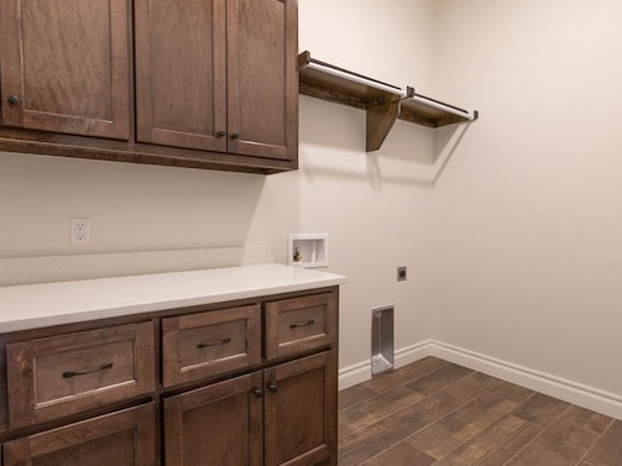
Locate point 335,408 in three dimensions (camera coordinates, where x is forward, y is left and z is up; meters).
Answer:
(1.59, -0.10, -0.76)

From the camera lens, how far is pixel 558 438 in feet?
6.45

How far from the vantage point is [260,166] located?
1.68 meters

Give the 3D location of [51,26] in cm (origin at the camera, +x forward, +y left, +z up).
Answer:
(111, 83, 66)

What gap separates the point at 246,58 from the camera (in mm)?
1559

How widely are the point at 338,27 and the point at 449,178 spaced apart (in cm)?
140

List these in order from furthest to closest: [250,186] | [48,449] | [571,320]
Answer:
[571,320] → [250,186] → [48,449]

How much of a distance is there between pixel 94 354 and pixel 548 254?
2.57m

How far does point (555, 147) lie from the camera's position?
237 cm

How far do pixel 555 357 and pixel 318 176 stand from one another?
1.90m

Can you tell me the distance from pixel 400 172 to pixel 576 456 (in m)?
1.89

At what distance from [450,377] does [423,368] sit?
0.20m

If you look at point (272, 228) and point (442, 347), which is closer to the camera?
point (272, 228)

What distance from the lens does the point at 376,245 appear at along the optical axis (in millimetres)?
2625

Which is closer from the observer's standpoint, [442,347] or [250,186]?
[250,186]

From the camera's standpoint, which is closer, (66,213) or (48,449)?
(48,449)

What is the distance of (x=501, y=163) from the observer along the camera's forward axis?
103 inches

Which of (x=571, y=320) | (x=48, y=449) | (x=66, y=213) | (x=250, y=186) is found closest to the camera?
(x=48, y=449)

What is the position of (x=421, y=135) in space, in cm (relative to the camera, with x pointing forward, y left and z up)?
(290, -85, 76)

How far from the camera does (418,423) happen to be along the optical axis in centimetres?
205

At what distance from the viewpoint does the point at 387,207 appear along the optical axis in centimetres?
268

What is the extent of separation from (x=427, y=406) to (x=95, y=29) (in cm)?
248

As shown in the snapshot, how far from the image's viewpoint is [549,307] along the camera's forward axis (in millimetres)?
2429
